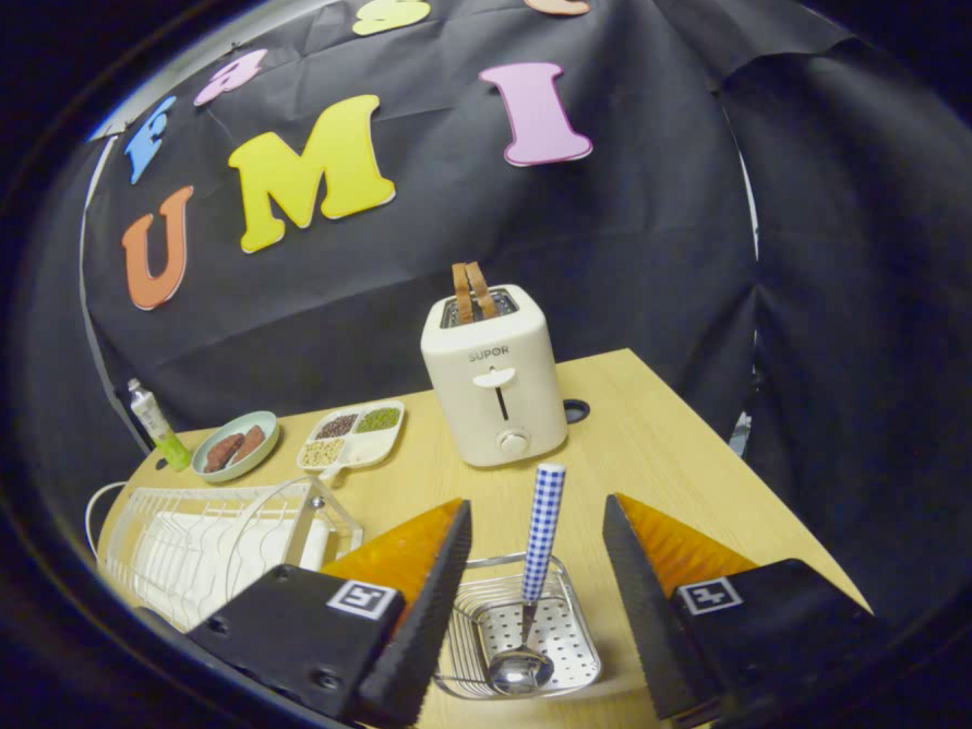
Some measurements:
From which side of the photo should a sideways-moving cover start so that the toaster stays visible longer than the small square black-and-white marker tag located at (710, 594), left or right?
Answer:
right
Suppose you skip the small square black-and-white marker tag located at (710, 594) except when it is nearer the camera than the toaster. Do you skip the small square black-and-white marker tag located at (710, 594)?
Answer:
no
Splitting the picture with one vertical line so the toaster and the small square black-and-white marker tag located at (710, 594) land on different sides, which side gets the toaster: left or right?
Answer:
left
